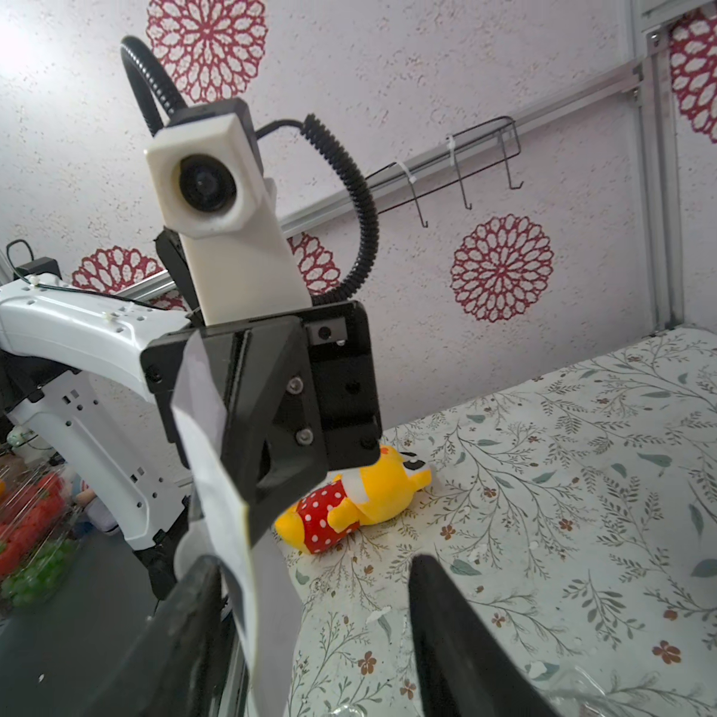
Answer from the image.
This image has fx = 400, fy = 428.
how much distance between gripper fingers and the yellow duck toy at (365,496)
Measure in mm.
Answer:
426 millimetres
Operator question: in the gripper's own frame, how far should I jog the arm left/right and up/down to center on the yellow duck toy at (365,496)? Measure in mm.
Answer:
right by 60 millimetres, then down by 286 millimetres
